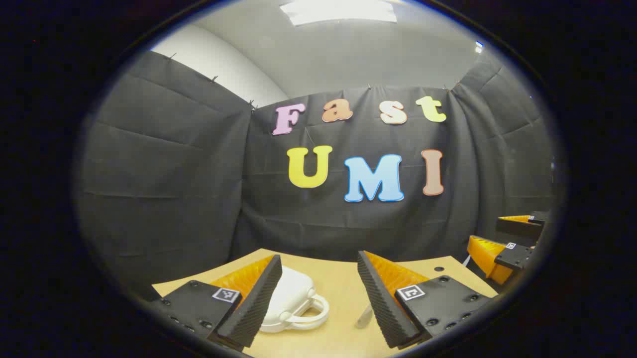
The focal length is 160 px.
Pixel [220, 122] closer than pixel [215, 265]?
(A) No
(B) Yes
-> (A)
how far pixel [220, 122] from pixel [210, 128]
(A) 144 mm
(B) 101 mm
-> (A)
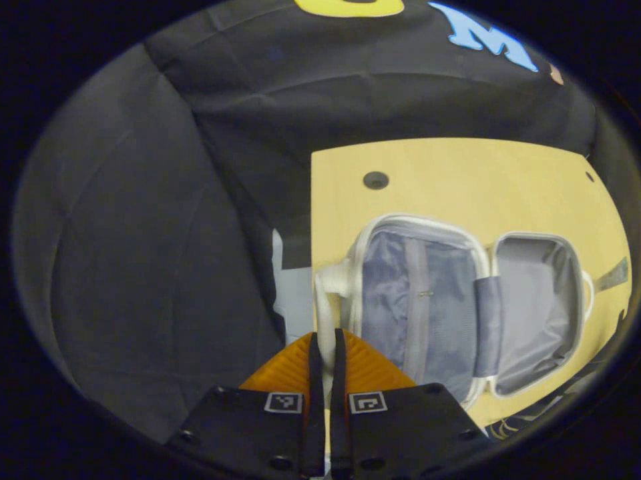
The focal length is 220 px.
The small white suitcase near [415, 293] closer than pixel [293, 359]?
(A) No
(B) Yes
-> (A)
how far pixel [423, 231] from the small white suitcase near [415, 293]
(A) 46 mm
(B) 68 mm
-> (B)
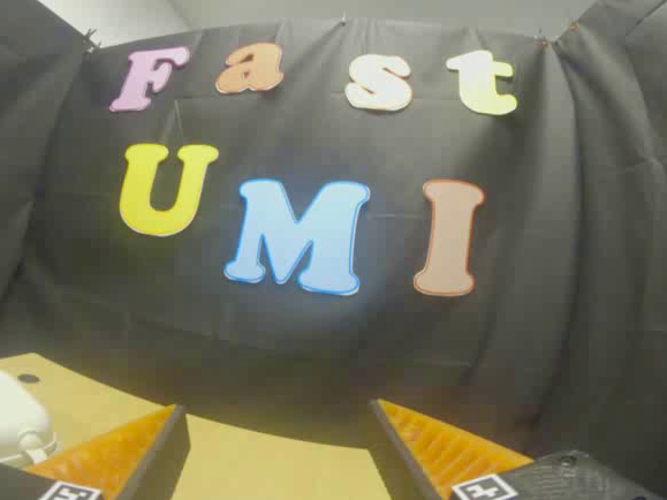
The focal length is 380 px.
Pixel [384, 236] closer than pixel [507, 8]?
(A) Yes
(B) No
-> (A)
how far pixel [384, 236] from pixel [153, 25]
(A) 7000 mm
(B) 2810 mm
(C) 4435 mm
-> (B)
